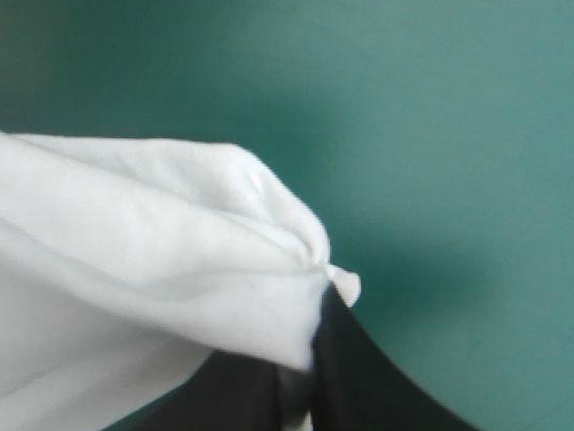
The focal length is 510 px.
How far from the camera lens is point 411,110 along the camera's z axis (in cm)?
10.6

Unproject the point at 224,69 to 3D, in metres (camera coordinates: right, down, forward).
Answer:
(-0.013, -0.031, 0.106)

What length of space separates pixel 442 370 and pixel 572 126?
61mm

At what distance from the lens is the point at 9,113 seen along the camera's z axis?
0.107 metres

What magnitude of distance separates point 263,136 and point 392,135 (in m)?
0.027

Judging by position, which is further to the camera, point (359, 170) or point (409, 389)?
point (359, 170)

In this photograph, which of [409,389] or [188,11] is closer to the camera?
[409,389]

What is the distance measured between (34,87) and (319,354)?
0.079 meters

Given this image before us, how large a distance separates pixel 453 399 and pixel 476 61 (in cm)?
7.6

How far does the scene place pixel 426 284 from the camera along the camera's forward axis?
11.6 cm

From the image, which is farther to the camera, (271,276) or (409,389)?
(271,276)

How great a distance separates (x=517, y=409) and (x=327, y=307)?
0.182 feet

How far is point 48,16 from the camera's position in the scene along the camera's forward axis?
0.340ft

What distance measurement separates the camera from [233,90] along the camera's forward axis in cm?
10.7

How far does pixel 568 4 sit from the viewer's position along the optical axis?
0.104 metres

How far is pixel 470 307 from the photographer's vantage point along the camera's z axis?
0.118 meters

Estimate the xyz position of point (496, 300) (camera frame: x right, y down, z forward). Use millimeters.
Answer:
(47, 19, 117)

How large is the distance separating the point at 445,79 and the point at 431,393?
0.071 m

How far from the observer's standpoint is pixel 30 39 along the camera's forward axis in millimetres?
104

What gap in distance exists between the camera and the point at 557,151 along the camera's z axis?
0.361 ft

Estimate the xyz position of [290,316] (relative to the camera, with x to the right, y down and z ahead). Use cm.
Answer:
(0.1, 1.9, 10.0)
